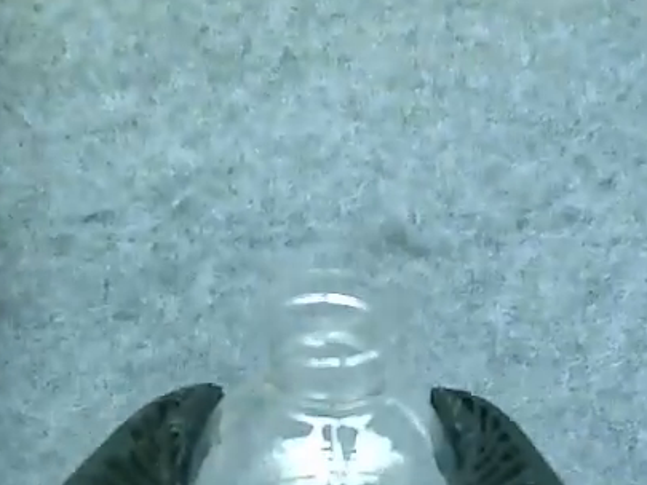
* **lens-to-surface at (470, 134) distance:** 0.226 m
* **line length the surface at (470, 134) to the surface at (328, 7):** 0.059 m
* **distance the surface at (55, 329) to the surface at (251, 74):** 0.095 m
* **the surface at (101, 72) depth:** 0.218 m
